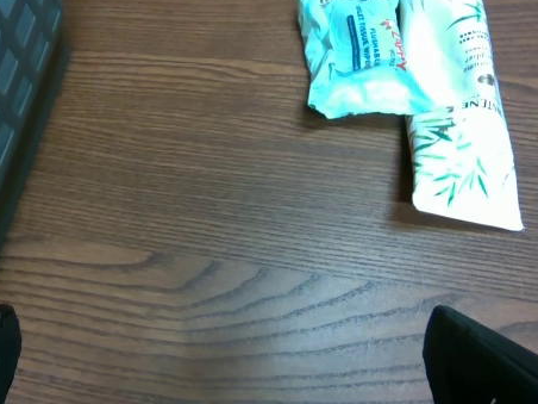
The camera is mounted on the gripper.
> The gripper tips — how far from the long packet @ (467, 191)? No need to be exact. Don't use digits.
twenty centimetres
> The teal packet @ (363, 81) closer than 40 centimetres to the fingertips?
yes
